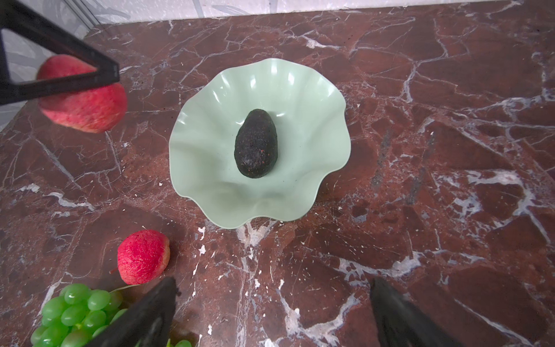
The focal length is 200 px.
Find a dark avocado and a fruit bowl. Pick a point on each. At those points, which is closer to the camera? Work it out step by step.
Dark avocado: pixel (255, 153), depth ≈ 23.7 cm
Fruit bowl: pixel (278, 86), depth ≈ 29.0 cm
Compare the depths: 23.7 < 29.0
Answer: dark avocado
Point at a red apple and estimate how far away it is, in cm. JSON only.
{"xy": [143, 251], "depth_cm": 21.6}
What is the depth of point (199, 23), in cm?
48.6
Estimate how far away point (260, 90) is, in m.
0.302
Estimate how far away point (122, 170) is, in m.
0.336
